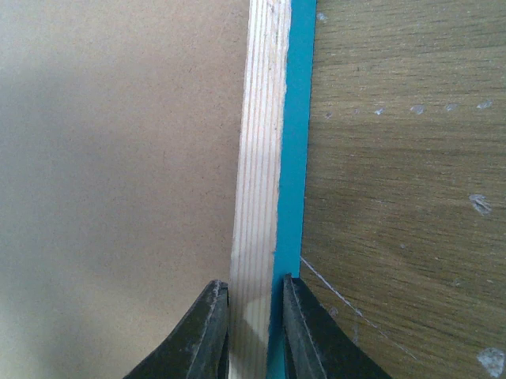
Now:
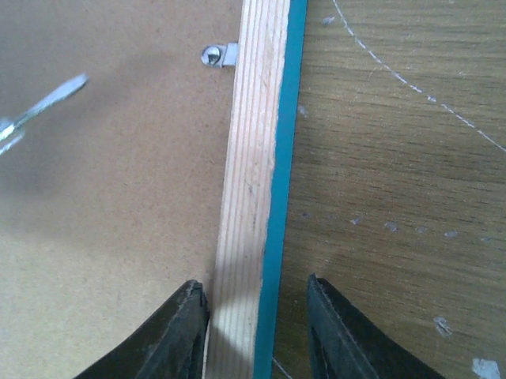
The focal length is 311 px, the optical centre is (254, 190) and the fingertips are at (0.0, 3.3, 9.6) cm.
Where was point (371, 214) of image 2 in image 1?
[395, 101]
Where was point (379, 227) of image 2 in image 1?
[404, 113]
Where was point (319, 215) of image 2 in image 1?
[342, 113]
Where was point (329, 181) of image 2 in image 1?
[350, 78]
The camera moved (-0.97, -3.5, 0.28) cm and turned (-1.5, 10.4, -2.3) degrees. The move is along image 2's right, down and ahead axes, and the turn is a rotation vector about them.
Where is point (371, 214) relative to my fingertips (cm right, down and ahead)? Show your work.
In image 1: (395, 101)
Lens distortion: small
Corrected for the turn = (395, 101) rotated by (1.5, -10.4, 2.3) degrees = (336, 102)
Parallax in y = 102 − 214 = -112 px
Pixels from centre = 102 − 190 = -88 px
Depth = (focal length × move down − pixels from centre × move ahead) / parallax = (311 × (-3.5) − (-88) × 0.28) / (-112) = (-1088.5 − (-24.64)) / (-112) = -1063.86 / (-112) = 9.5 cm
Right of the camera = (x − centre x) × depth / focal length = (371 − 254) × 9.5 / 311 = 3.6 cm
Down from the camera = (y − centre y) × depth / focal length = (214 − 190) × 9.5 / 311 = 0.7 cm
Offset = (right, down, depth) − fingertips = (3.6, 0.7, 9.5) − (0.0, 3.3, 9.6) = (3.6, -2.6, -0.1) cm
Between the fingers? no
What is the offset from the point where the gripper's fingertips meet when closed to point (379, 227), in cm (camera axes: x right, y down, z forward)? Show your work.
In image 1: (404, 113)
Lens distortion: small
Corrected for the turn = (404, 113) rotated by (1.5, -10.4, 2.3) degrees = (343, 114)
Parallax in y = 114 − 227 = -113 px
Pixels from centre = 114 − 190 = -76 px
Depth = (focal length × move down − pixels from centre × move ahead) / parallax = (311 × (-3.5) − (-76) × 0.28) / (-113) = (-1088.5 − (-21.28)) / (-113) = -1067.22 / (-113) = 9.4 cm
Right of the camera = (x − centre x) × depth / focal length = (379 − 254) × 9.4 / 311 = 3.8 cm
Down from the camera = (y − centre y) × depth / focal length = (227 − 190) × 9.4 / 311 = 1.1 cm
Offset = (right, down, depth) − fingertips = (3.8, 1.1, 9.4) − (0.0, 3.3, 9.6) = (3.8, -2.2, -0.2) cm
Between the fingers? no
